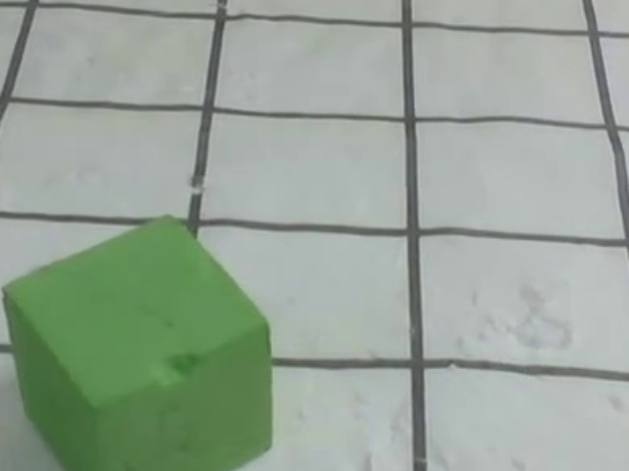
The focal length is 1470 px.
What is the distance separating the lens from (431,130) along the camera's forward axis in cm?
35.0

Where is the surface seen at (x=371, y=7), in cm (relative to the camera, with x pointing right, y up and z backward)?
(1.5, 6.0, -38.7)

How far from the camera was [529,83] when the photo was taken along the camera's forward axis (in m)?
0.36

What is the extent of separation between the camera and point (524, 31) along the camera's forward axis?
1.248 ft

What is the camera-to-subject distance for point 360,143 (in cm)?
34.6

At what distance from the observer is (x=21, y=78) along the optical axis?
0.36 m

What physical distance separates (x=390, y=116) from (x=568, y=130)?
42 mm

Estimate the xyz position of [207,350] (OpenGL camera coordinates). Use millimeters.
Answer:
(-18, -19, -248)

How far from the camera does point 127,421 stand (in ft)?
0.80

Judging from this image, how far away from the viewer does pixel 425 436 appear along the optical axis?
282mm

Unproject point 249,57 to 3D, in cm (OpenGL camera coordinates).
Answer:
(-1.6, 4.4, -36.9)

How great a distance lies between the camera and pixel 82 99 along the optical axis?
35.4 centimetres

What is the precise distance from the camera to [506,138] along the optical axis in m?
0.35

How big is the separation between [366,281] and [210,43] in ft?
0.30

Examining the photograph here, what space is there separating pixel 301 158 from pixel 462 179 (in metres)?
0.04

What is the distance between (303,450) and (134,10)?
15.0 centimetres
